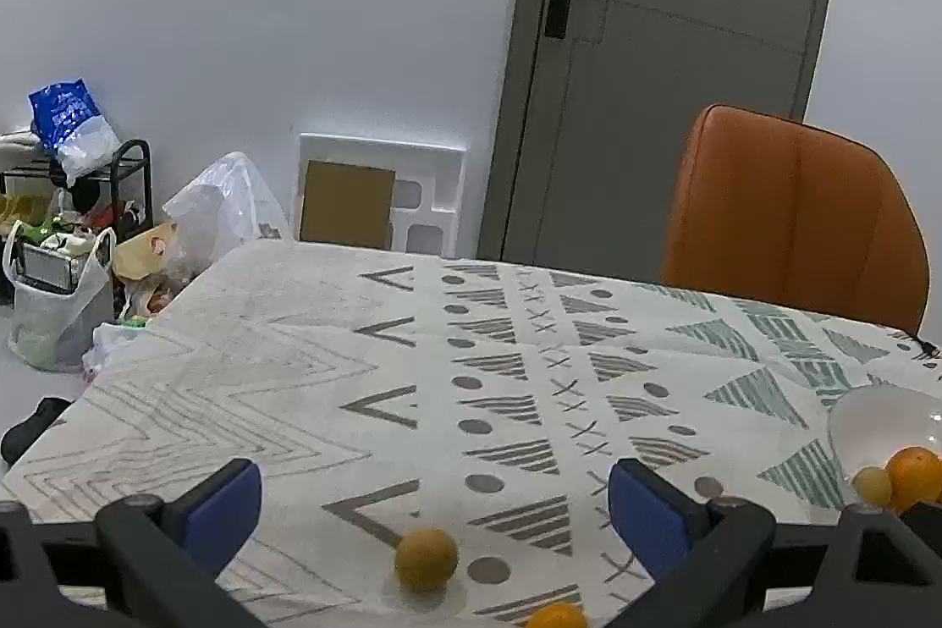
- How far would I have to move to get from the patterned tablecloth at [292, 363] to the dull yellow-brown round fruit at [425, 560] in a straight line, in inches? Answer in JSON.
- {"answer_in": 6.8}
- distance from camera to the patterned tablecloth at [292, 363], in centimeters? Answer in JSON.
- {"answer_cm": 37.4}
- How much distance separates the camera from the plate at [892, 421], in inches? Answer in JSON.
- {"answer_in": 13.5}
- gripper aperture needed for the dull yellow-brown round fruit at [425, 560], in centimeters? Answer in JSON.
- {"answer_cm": 2.5}
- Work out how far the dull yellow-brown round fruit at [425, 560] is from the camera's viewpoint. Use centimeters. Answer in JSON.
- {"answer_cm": 23.9}
